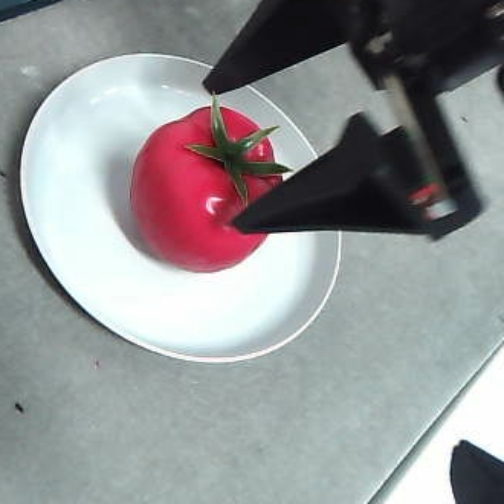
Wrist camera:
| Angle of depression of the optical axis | 53° |
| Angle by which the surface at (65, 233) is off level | 11° |
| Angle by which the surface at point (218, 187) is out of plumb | 79° |
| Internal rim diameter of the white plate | 17.7 cm |
